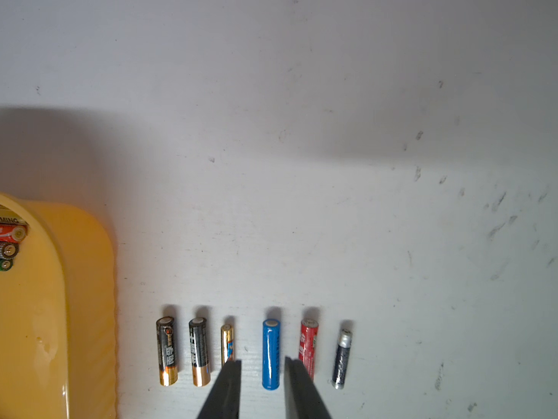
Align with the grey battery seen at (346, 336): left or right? Hmm, right.
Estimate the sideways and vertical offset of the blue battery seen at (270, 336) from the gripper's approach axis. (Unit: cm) Shift 0.9cm right and 6.5cm down.
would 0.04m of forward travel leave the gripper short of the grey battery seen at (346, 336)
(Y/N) Y
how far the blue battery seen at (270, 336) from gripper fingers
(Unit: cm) My estimate: 10.0cm.
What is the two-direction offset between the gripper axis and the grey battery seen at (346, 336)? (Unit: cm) Move 6.6cm right and 6.6cm down.
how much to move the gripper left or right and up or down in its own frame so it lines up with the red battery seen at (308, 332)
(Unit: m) You'd move 0.036m right and 0.061m down.
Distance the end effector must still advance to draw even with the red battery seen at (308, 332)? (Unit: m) The red battery seen at (308, 332) is 0.074m ahead.
